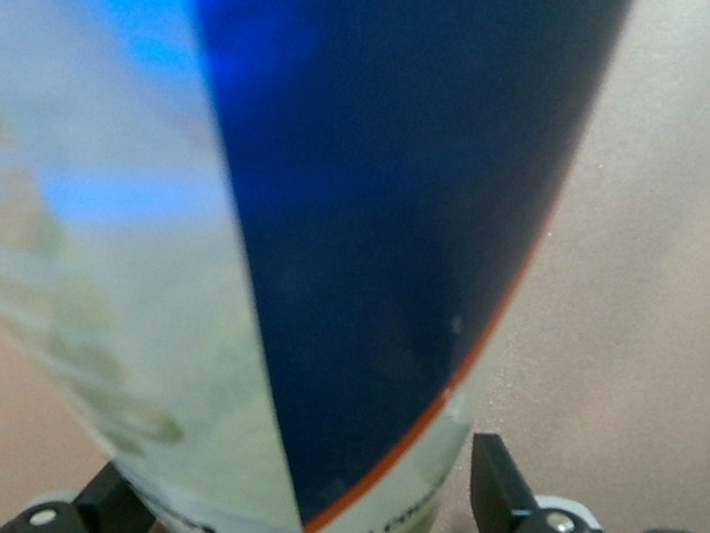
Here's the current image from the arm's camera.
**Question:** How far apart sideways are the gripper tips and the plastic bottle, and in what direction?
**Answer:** Left 10 mm

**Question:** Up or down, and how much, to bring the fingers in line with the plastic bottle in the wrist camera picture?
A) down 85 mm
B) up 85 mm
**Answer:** B) up 85 mm

